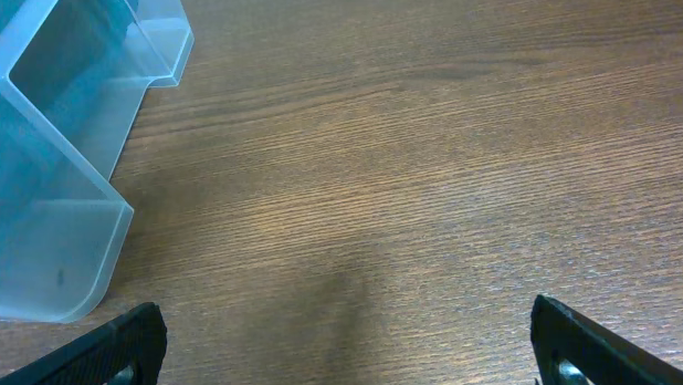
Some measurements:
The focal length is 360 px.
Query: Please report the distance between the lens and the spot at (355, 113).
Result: Roughly 23.9 cm.
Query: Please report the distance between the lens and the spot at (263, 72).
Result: Roughly 26.7 cm.
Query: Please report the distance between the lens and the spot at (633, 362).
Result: Roughly 6.4 cm.
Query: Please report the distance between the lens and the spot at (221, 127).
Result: Roughly 24.4 cm.
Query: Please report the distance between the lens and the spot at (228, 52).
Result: Roughly 28.2 cm.
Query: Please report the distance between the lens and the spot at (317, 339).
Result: Roughly 17.2 cm.
